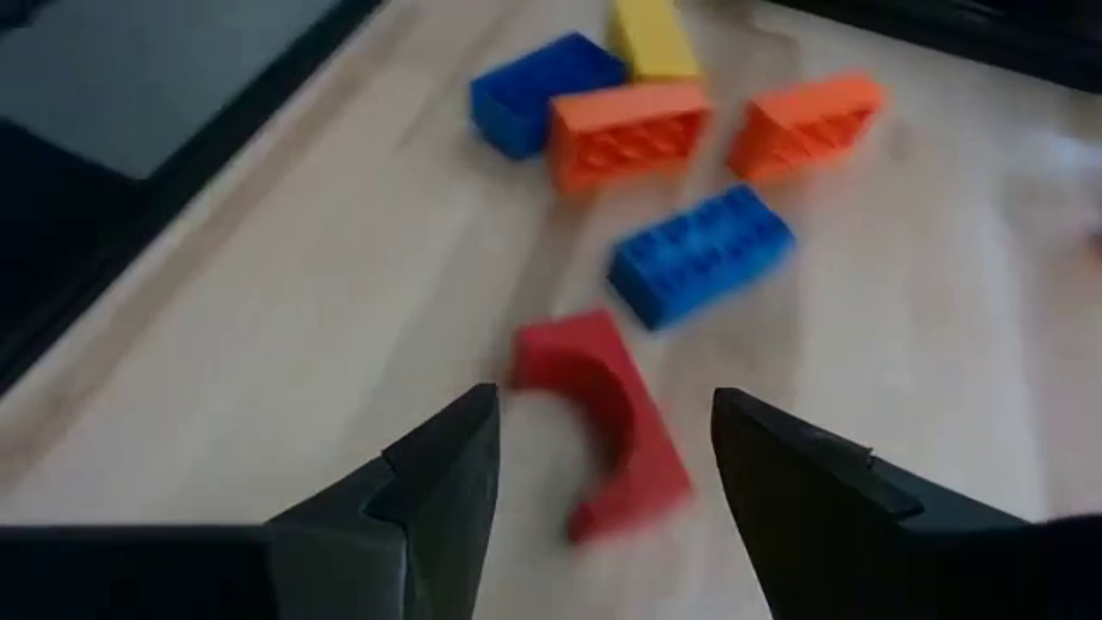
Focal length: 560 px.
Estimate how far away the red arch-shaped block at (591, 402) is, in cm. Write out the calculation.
Real size: about 6.1 cm
Endpoints: (562, 321), (635, 524)
Apparent size = sqrt((635 - 562)^2 + (524 - 321)^2) = 216 px
Depth = focal length * real size / apparent size = 560 * 6.1 / 216 = 15.8 cm
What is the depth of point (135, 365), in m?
0.176
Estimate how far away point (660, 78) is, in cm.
23.6
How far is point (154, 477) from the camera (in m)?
0.159
